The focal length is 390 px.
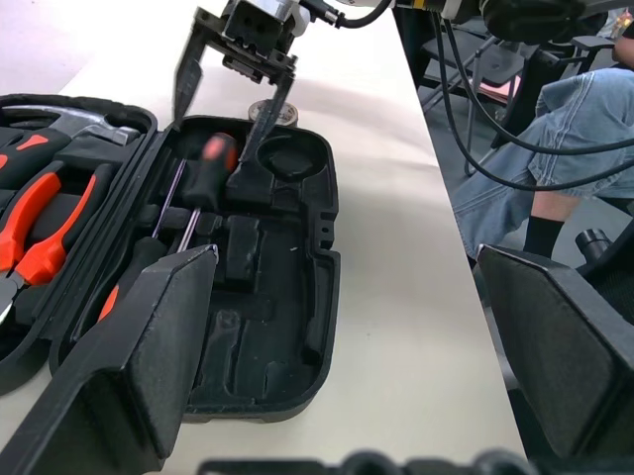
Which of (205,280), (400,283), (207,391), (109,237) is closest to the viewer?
(205,280)

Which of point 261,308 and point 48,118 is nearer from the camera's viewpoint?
point 261,308

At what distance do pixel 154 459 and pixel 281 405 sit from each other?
13.3 centimetres

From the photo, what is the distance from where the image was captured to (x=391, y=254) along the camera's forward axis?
12.09 inches

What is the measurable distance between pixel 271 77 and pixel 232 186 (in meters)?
0.086

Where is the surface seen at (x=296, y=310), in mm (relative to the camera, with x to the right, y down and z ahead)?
(-13, 45, 249)

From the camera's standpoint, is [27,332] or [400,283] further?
[400,283]

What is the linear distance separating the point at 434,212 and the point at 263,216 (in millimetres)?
155

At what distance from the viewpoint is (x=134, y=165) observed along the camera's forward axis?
0.938 ft

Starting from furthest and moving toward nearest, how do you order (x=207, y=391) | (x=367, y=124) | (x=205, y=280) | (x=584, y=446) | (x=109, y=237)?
(x=367, y=124), (x=109, y=237), (x=207, y=391), (x=205, y=280), (x=584, y=446)

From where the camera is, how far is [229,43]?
0.265 m

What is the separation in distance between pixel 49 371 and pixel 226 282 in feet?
0.334

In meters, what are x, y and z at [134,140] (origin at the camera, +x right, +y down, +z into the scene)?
(-0.150, -0.082, 0.322)

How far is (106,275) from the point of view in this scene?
22.9cm

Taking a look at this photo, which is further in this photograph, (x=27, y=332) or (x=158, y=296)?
(x=27, y=332)

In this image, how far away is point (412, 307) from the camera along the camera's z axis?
278 millimetres

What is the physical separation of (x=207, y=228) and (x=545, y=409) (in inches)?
8.79

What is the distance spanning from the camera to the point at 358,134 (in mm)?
405

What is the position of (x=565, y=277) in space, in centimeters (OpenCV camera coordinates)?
(4.8, 0.7, 7.5)

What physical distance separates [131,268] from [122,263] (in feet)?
0.035

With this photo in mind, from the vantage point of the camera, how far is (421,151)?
0.408 m

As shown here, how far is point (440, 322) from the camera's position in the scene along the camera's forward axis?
275 mm

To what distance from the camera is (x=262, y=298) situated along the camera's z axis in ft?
0.828
